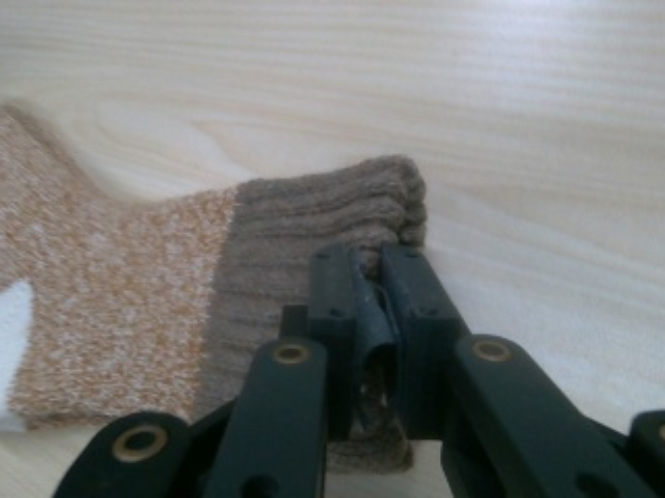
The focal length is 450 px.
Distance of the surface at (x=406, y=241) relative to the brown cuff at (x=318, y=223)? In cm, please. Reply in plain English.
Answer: As the crow flies, the brown cuff at (x=318, y=223) to the surface at (x=406, y=241) is 2.9 centimeters.
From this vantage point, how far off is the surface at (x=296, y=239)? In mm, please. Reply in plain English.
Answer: The camera sees the surface at (x=296, y=239) at a depth of 145 millimeters.
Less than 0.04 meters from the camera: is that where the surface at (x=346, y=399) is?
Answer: No.
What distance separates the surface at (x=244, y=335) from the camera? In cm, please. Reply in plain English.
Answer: Along the camera's viewing axis, the surface at (x=244, y=335) is 13.7 centimeters out.
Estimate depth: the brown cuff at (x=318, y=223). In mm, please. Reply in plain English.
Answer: From the lens, the brown cuff at (x=318, y=223) is about 143 millimeters away.
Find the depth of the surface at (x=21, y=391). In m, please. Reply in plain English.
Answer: The distance between the lens and the surface at (x=21, y=391) is 0.156 meters.
